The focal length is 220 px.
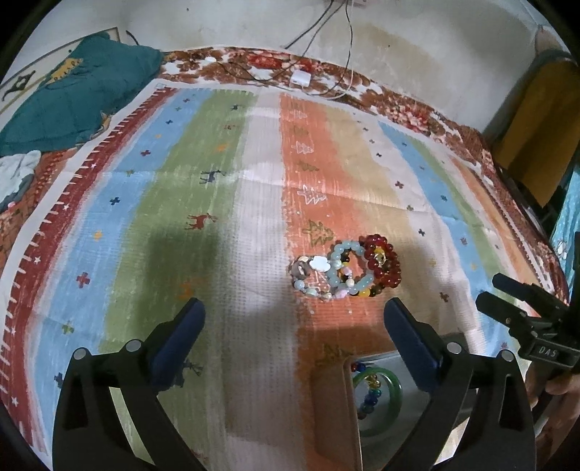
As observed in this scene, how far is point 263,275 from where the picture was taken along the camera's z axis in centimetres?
22.0

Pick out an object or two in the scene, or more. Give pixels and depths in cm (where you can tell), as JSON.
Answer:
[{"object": "white charger", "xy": [301, 78], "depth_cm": 63.8}, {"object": "striped cloth", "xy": [174, 170], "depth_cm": 27.4}, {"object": "floral sheet", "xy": [410, 112], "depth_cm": 73.9}, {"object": "teal quilt", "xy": [80, 91]}, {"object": "green bangle", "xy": [395, 391]}]

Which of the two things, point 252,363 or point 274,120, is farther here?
point 274,120

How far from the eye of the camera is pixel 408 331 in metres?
0.080

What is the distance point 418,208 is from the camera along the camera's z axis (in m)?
0.368

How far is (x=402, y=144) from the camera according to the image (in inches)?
21.86

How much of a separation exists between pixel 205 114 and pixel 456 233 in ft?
1.877

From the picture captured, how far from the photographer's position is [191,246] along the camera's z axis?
21.6cm

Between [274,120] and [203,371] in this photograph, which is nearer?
[203,371]

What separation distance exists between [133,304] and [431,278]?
0.372 metres

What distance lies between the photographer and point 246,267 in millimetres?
220

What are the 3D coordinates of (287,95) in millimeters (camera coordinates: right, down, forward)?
(-17, -400, 527)

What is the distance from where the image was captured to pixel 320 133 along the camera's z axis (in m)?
0.439

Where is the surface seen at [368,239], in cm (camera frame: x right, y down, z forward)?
(9.6, 0.0, 27.5)

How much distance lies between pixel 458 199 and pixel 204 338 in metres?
0.618

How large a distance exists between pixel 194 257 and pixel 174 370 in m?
0.157

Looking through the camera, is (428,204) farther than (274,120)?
No

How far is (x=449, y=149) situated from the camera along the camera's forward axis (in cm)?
73.5
